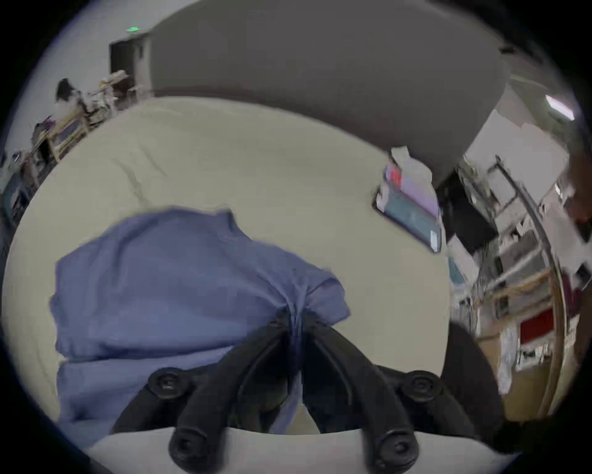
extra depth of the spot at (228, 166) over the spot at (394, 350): 9.3 centimeters.
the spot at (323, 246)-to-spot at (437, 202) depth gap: 11.4 centimeters.
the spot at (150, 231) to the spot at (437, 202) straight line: 52.0 centimeters.
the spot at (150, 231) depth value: 14.3 centimeters.
